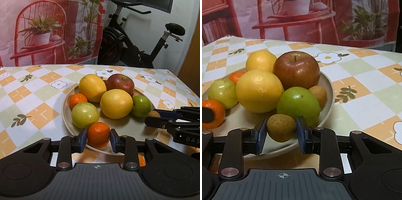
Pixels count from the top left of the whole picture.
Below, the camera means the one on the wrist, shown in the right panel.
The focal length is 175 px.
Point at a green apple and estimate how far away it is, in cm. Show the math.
Pixel: (298, 105)
Endpoints: (280, 97), (320, 112)
Apparent size = √((320 - 280)² + (112 - 97)²) = 43 px
Physical size ≈ 4.6 cm
Distance from the camera = focal length · physical size / apparent size = 175 · 4.6 / 43 = 18.7 cm
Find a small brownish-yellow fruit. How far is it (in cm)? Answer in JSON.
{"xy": [281, 127], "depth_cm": 13.3}
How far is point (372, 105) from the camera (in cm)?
20.9
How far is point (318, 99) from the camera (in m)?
0.205
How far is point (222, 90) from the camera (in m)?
0.233
